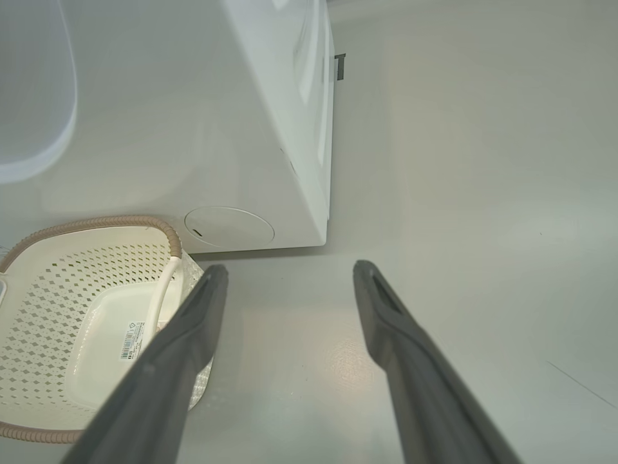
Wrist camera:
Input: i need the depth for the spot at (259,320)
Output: Looking through the camera, the spot at (259,320) is about 0.397 meters away.
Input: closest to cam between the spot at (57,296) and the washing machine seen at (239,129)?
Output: Between the spot at (57,296) and the washing machine seen at (239,129), the lens is nearest to the washing machine seen at (239,129).
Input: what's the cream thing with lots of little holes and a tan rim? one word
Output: basket
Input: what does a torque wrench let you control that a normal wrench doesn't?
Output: how tightly a bolt gets turned
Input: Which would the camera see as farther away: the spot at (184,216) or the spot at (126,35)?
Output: From the camera's viewpoint, the farther of the spot at (184,216) and the spot at (126,35) is the spot at (184,216).
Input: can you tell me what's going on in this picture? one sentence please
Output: two dark gripper fingers point over a smooth grey floor, with a cream basket with a tan rim next to a white appliance that looks like a washing machine.
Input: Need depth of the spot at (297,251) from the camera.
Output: From where the picture was taken, the spot at (297,251) is about 0.429 meters away.
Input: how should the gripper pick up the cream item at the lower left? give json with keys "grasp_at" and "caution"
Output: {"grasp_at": "the rim or the handle", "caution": "close gently and lift slowly so it doesn't tip or bump the white appliance"}
